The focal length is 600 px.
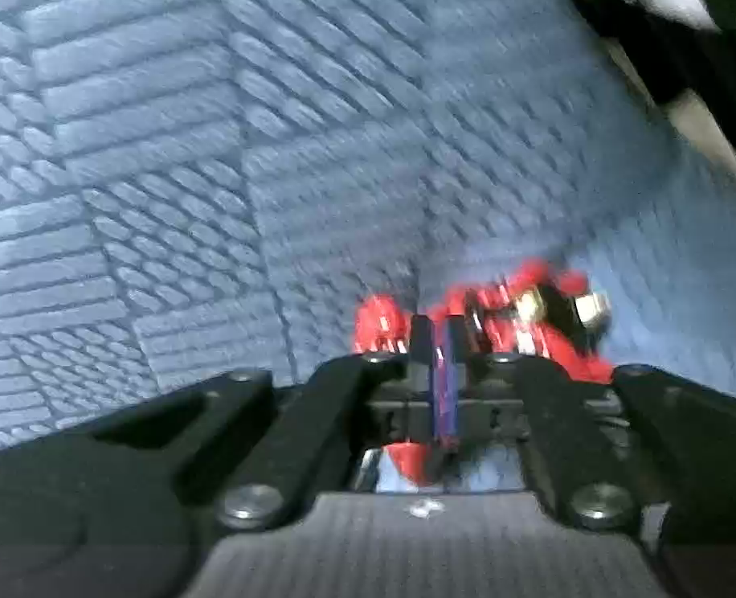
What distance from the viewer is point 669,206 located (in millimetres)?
211

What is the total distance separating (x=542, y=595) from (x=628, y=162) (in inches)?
7.29

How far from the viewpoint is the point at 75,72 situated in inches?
6.34

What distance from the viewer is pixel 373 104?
17.5cm

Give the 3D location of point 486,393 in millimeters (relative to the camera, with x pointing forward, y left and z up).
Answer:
(102, -20, -17)

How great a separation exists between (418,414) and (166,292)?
0.15 meters

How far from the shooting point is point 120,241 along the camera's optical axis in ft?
0.66

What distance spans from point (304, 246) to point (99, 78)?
0.09 meters

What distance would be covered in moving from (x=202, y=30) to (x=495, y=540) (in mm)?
155

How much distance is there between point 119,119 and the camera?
0.17 metres

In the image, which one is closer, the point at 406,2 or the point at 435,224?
the point at 406,2

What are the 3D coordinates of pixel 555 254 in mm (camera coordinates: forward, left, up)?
(223, -72, 16)

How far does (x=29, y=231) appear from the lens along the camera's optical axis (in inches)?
7.72

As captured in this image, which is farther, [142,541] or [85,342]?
[85,342]

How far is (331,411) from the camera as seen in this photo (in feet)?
0.28

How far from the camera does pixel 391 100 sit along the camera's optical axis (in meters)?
0.17

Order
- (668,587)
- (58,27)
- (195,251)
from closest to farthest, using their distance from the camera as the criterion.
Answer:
1. (668,587)
2. (58,27)
3. (195,251)

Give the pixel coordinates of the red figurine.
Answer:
(500, 317)
